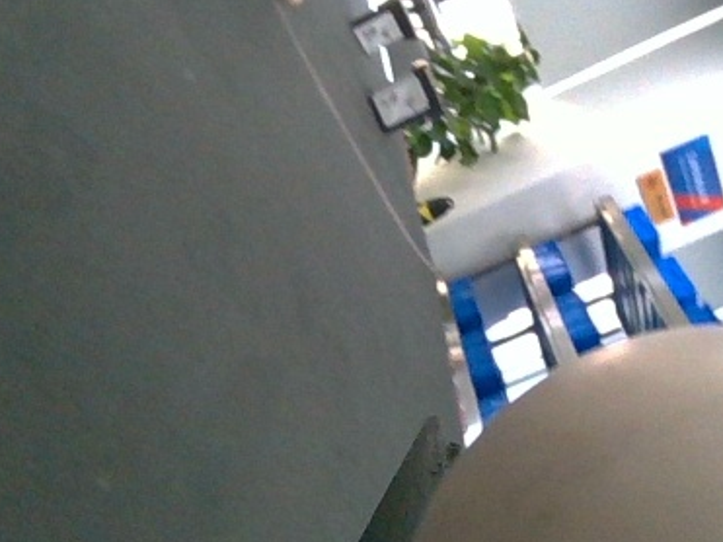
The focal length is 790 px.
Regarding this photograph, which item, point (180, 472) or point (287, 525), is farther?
point (287, 525)

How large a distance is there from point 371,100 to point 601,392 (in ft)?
4.941

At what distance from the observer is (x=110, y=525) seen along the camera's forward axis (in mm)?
344

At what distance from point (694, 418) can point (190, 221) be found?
1.643 feet

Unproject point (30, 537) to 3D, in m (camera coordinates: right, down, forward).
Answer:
(-0.120, 0.097, 0.297)

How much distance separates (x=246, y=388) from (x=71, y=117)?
205 mm

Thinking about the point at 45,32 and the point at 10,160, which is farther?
the point at 45,32

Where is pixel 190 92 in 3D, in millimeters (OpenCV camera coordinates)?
(-140, -147, 654)

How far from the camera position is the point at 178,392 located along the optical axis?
17.71 inches

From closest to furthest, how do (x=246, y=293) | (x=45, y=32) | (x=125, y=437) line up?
(x=125, y=437) → (x=45, y=32) → (x=246, y=293)

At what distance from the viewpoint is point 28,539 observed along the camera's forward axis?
0.969ft

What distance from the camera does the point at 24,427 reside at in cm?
32.0

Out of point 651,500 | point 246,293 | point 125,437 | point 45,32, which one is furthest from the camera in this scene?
point 246,293

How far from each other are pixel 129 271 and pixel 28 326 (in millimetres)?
106

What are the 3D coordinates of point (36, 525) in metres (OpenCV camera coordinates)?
(-0.121, 0.095, 0.302)

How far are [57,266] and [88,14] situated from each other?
0.221m

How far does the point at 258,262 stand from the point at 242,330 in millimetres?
98

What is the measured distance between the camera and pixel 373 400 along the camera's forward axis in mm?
809

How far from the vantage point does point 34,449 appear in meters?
0.319

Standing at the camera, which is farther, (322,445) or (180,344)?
(322,445)

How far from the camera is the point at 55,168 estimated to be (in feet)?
1.381

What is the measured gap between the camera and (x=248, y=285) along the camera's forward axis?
2.017 ft

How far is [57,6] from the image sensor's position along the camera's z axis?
0.493 metres
